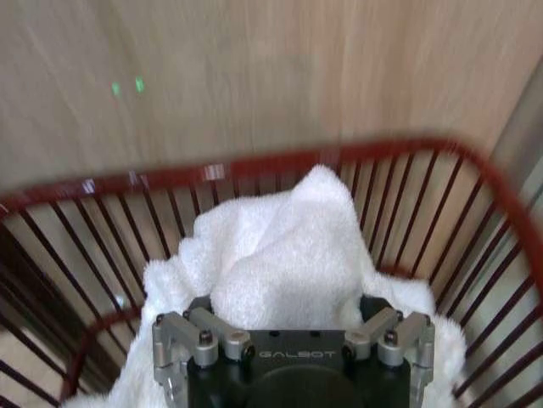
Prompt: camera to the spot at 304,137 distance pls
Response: about 24.7 cm

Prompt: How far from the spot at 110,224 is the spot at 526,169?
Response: about 40.0 cm

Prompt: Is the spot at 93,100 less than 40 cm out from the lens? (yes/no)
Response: yes

